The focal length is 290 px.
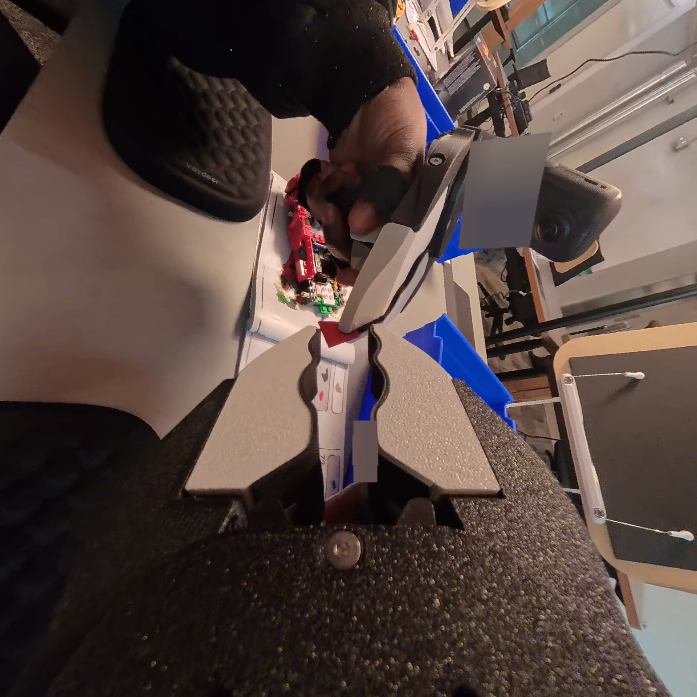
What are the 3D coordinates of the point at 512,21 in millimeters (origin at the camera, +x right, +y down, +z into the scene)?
(2051, -4096, 3660)

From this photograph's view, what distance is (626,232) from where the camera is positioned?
4037mm

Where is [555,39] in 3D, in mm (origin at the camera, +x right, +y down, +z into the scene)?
(3244, -4842, 4581)

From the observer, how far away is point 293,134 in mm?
353

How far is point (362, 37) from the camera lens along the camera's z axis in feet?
0.540

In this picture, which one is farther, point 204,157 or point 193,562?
point 204,157

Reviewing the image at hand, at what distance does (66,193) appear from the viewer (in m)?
0.182

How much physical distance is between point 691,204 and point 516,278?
399.2cm

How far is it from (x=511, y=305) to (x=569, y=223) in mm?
1872

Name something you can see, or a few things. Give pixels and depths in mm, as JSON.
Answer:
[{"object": "partly built red lego car", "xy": [303, 252], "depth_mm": 292}]

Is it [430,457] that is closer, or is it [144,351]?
[430,457]

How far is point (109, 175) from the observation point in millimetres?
201

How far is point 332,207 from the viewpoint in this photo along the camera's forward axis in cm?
17.6

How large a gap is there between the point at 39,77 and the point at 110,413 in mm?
216

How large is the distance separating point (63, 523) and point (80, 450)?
0.033 m

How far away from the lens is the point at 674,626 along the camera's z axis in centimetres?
310.8

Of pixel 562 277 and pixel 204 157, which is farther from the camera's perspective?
pixel 562 277

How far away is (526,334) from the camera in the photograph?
1.519 meters
